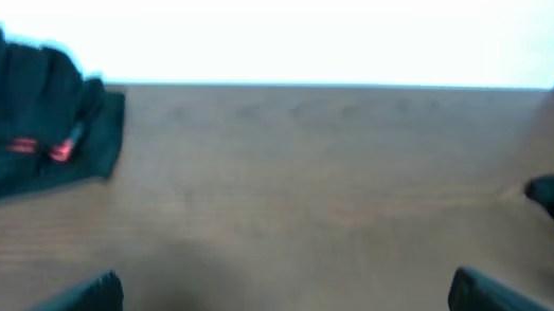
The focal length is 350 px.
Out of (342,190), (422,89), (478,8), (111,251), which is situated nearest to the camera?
(111,251)

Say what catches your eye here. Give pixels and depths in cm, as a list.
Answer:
- folded black garment (11, 111): 36.0 cm
- wall (307, 26): 63.3 cm

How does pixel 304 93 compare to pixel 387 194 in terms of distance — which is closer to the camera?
pixel 387 194

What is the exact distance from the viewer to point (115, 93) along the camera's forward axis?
20.21 inches

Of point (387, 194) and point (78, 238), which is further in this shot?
point (387, 194)

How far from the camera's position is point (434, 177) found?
0.562 metres

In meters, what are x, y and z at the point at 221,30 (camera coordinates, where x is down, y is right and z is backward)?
(-0.213, -0.094, -0.590)

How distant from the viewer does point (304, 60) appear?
0.676 metres

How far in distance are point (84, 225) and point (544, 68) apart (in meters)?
1.107

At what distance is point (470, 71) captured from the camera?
0.831 metres

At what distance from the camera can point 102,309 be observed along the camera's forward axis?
3.30 inches

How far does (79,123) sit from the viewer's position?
1.395 ft

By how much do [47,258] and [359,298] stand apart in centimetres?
32.8

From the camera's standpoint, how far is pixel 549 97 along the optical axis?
2.993 feet

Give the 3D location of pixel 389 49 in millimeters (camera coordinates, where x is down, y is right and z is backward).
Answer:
(-221, 234, -718)

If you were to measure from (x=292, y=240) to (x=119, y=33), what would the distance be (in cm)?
42.0

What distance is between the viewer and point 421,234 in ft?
1.510

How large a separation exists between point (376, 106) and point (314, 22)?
209 millimetres
